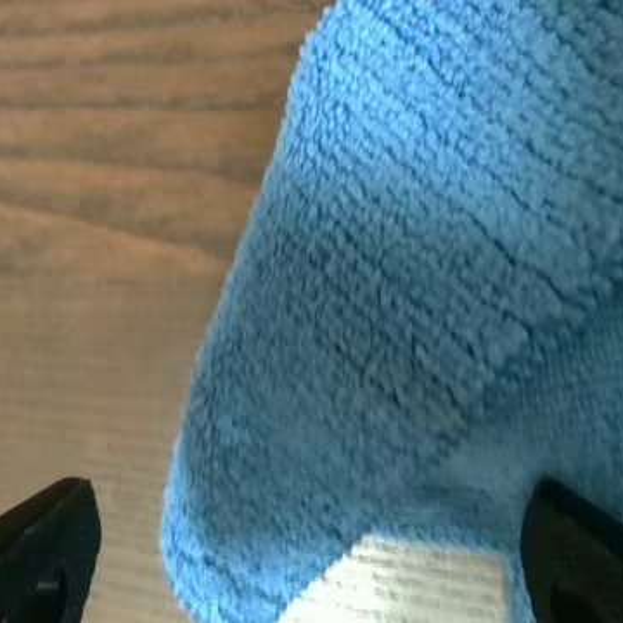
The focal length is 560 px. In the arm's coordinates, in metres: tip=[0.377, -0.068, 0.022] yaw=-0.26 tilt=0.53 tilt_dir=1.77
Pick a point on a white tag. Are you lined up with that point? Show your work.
White tag: pixel (398, 582)
Spot straight below the gripper: (307, 501)
Gap right in the image ≈ 0.014 m
Gap up in the image ≈ -0.025 m
Image right, in the arm's axes = (cos(yaw), sin(yaw)) = (cos(-0.26), sin(-0.26)) = (0.966, -0.257)
Image up, in the arm's axes = (-sin(yaw), cos(yaw)) = (0.257, 0.966)
Move = gap right × image right + gap up × image up = 0.014 × (0.966, -0.257) + (-0.025) × (0.257, 0.966) = (0.007, -0.028) m
Goal = tip + move = (0.377, -0.068) + (0.007, -0.028) = (0.384, -0.096) m
Distance to move = √(0.007² + (-0.028)²) = 0.029 m
Lined up (within 0.02 m)? 0.029 ≥ 0.02, so no
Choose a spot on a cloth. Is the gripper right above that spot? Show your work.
Cloth: pixel (537, 300)
Spot straight below the gripper: (307, 501)
Gap right in the image ≈ 0.036 m
Gap up in the image ≈ 0.035 m
Image right, in the arm's axes = (cos(yaw), sin(yaw)) = (cos(-0.26), sin(-0.26)) = (0.966, -0.257)
Image up, in the arm's axes = (-sin(yaw), cos(yaw)) = (0.257, 0.966)
Move = gap right × image right + gap up × image up = 0.036 × (0.966, -0.257) + 0.035 × (0.257, 0.966) = (0.044, 0.025) m
Goal = tip + move = (0.377, -0.068) + (0.044, 0.025) = (0.421, -0.043) m
Distance to move = √(0.044² + 0.025²) = 0.051 m
Lined up (within 0.02 m)? 0.051 ≥ 0.02, so no
